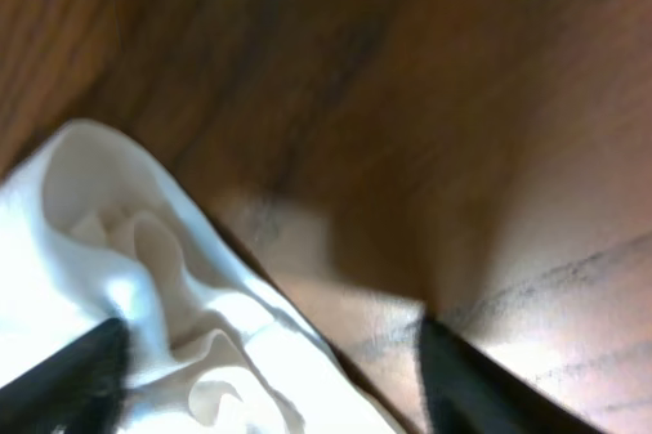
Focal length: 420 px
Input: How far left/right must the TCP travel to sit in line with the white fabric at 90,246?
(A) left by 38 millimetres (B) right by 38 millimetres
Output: (A) left by 38 millimetres
